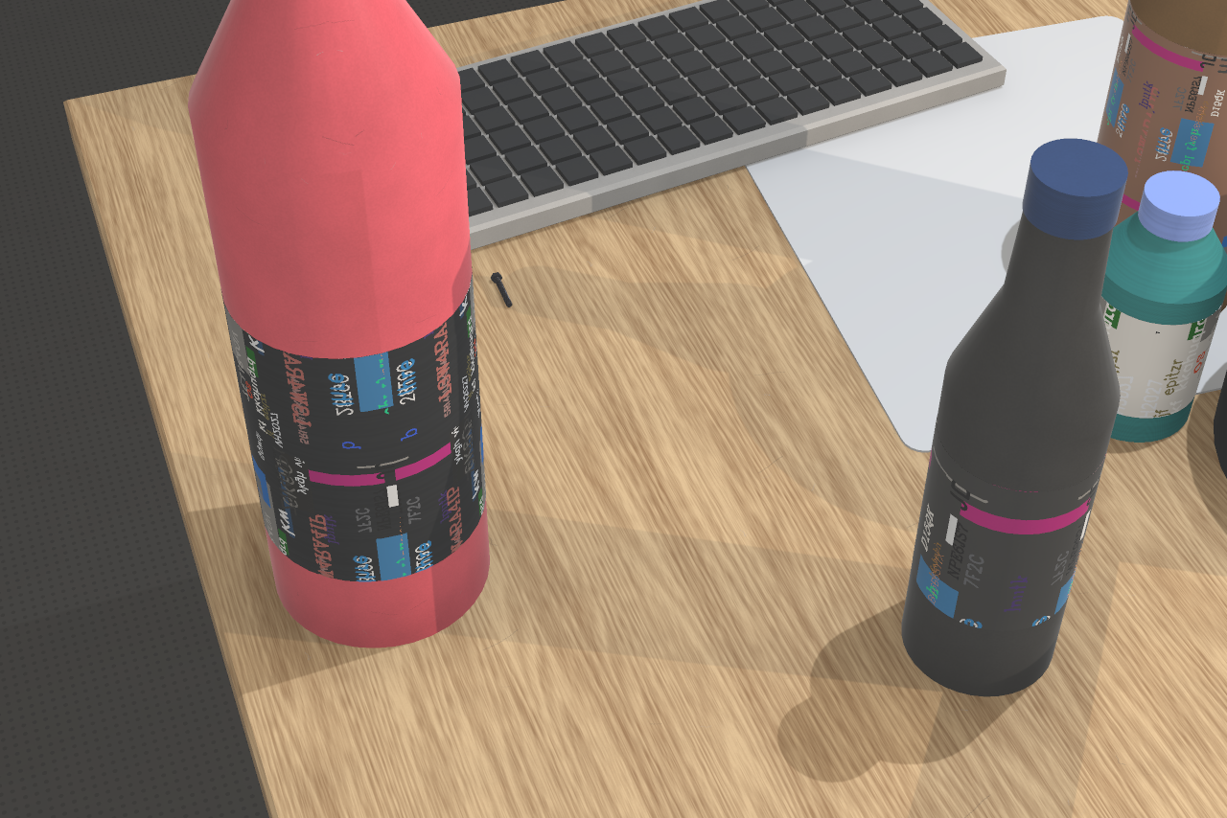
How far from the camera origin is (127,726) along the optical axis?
1.583 metres

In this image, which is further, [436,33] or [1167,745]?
[436,33]

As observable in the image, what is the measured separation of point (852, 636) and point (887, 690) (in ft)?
0.094

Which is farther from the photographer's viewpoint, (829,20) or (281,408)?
(829,20)

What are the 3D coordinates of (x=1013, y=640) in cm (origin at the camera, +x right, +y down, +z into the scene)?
(14.9, 8.6, 71.1)

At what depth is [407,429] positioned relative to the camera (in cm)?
67.4

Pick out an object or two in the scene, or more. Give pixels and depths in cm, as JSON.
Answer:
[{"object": "bottle", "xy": [1020, 440], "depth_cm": 63.9}, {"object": "keyboard", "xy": [695, 100], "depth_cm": 98.5}]

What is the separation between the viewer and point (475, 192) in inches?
36.59

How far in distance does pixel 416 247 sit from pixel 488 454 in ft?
0.710

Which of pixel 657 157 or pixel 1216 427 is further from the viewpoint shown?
pixel 657 157

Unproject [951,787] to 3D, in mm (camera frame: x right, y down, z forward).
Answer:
(125, 140, 705)

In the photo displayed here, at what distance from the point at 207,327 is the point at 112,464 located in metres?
0.961

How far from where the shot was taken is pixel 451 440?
695 mm

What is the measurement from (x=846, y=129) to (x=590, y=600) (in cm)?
33.8

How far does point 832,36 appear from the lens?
3.371 ft

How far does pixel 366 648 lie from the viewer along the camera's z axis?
0.750 m

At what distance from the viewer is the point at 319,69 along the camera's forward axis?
0.579 metres

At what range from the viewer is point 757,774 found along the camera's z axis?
709mm
